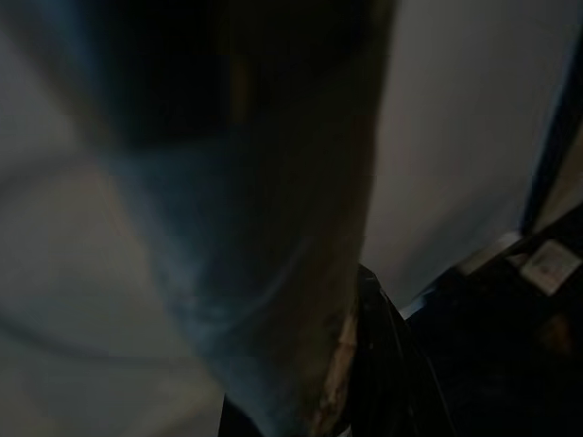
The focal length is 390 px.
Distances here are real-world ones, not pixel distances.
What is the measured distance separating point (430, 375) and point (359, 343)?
1.4cm

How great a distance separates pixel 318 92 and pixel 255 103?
0.013 metres

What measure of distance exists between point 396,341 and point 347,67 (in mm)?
57

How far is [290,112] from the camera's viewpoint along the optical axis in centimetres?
7.6

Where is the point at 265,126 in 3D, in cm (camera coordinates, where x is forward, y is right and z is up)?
(7.7, -0.5, 1.8)

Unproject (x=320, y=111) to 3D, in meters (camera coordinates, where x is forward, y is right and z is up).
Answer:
(0.079, 0.006, 0.022)

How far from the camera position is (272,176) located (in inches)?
3.08

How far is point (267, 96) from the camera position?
0.244ft

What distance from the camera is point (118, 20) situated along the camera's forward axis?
0.071m

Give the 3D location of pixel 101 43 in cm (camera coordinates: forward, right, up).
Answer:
(7.5, -3.7, 3.4)

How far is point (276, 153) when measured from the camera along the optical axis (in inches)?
3.05

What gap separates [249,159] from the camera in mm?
79

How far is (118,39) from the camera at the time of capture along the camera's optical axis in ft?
0.241

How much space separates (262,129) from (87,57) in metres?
0.039

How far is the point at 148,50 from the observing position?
0.243 feet

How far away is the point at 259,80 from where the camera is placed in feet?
0.239

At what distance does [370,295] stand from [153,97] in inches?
2.39
